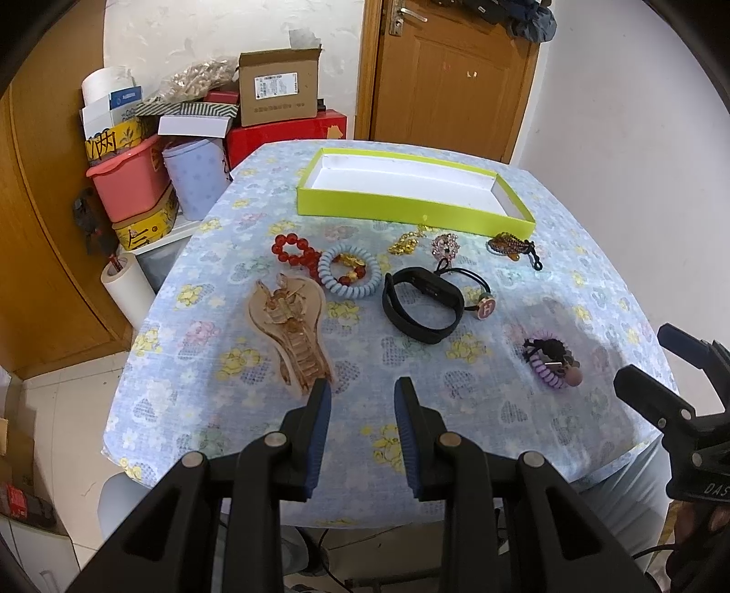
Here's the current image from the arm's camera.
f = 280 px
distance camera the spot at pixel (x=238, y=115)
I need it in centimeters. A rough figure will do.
65 centimeters
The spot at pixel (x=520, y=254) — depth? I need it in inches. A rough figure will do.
11 inches
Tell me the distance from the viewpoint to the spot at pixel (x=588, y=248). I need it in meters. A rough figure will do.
0.32 meters
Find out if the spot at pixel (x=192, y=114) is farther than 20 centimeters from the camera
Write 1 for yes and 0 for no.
1
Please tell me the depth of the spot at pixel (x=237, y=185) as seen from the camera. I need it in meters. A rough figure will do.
0.34 meters
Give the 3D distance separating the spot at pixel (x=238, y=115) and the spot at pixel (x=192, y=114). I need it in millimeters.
164 millimeters
